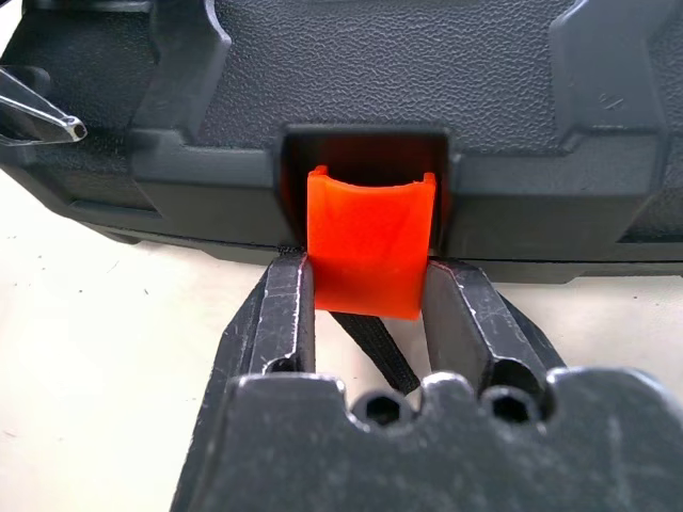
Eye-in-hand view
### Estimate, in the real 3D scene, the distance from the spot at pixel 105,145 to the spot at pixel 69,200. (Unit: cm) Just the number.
3.1

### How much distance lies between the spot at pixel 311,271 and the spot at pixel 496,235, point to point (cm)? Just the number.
4.3

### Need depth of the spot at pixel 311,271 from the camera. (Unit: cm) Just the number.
9.9

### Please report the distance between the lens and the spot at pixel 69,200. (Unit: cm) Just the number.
12.2

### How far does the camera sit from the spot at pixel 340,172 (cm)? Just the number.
9.7

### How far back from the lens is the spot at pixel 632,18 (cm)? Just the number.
8.7

